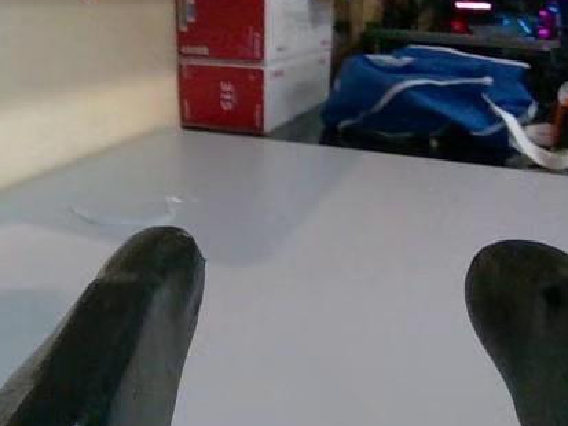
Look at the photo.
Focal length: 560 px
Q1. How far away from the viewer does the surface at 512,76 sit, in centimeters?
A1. 83.8 cm

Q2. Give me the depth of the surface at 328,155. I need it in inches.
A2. 29.0 in

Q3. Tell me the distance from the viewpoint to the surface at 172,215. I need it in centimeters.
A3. 52.1 cm

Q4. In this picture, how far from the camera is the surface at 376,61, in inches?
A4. 33.6 in

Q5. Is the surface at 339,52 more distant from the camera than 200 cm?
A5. no

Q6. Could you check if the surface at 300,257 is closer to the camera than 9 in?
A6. no

